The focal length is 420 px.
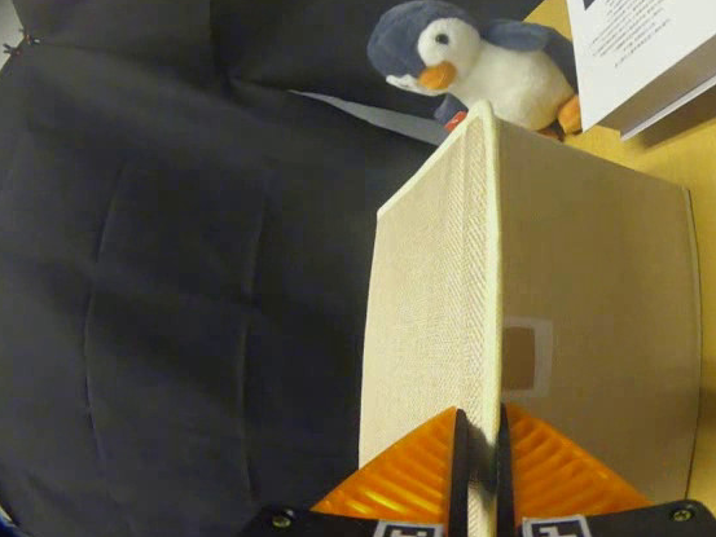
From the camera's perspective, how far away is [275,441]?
85.5cm

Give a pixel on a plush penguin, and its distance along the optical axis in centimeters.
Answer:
(475,66), 33.0 centimeters

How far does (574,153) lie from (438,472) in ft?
0.584

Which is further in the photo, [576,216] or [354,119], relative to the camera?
[354,119]

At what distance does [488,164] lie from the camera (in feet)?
0.542

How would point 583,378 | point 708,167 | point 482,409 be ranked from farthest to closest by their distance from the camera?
point 708,167, point 583,378, point 482,409

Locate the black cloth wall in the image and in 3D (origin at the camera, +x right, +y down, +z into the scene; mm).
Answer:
(158, 273), at (-443, 20, 862)

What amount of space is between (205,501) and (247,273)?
619 mm

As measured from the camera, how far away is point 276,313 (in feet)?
2.952

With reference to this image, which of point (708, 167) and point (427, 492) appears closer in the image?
point (427, 492)

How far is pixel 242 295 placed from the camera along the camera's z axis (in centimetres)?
89.2

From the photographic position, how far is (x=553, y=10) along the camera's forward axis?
43.7 centimetres

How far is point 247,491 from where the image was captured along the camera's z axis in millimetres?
823

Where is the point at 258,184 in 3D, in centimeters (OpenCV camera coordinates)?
(-23.3, -20.8, 92.9)

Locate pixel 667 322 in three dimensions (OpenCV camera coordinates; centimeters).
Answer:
(17.0, 4.0, 19.1)

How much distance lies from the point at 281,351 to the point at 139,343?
0.326 m

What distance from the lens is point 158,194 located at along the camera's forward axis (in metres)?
0.884

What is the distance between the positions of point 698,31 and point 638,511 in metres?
0.244

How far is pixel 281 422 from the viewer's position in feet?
2.838
